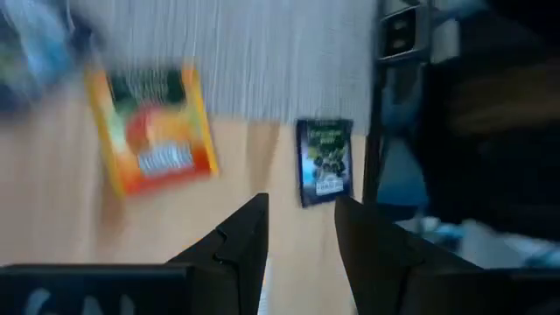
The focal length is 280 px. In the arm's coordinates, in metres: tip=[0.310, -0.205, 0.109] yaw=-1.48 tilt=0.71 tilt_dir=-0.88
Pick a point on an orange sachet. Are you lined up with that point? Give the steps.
Orange sachet: at (150, 137)
Spot straight below the gripper: (210, 191)
Gap right in the picture ≈ -0.039 m
Gap up in the picture ≈ 0.035 m
Picture right, in the arm's axes = (cos(yaw), sin(yaw)) = (cos(-1.48), sin(-1.48)) = (0.091, -0.996)
Picture up, in the arm's axes = (-sin(yaw), cos(yaw)) = (0.996, 0.091)
Move = gap right × picture right + gap up × picture up = -0.039 × (0.091, -0.996) + 0.035 × (0.996, 0.091) = (0.031, 0.042) m
Goal = tip + move = (0.310, -0.205) + (0.031, 0.042) = (0.341, -0.163) m
Length of the move = √(0.031² + 0.042²) = 0.052 m
Lined up (within 0.02 m)? 0.052 ≥ 0.02, so no
